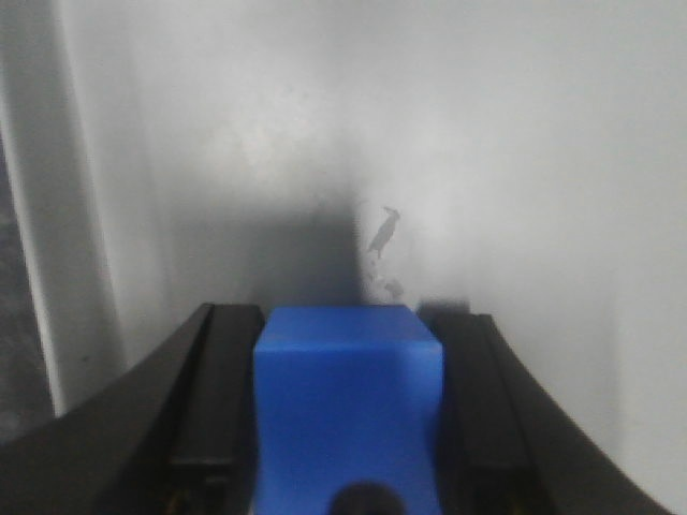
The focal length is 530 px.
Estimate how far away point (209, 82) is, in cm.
12.7
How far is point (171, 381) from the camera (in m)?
0.08
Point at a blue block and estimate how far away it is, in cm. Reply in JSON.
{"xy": [349, 378], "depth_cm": 9.6}
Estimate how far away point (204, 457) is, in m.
0.07
